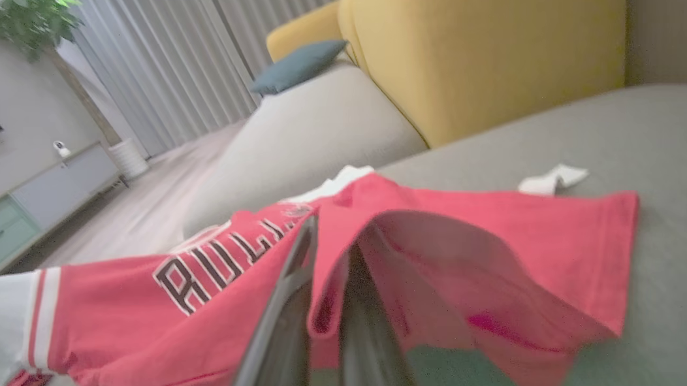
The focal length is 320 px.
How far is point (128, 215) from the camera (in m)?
2.21
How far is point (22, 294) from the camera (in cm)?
22.3
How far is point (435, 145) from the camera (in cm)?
61.1
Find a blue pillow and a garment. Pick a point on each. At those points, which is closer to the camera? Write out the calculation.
Blue pillow: at (311, 57), depth: about 164.8 cm
Garment: at (500, 264), depth: about 13.7 cm
Comparison: 13.7 < 164.8
Closer: garment
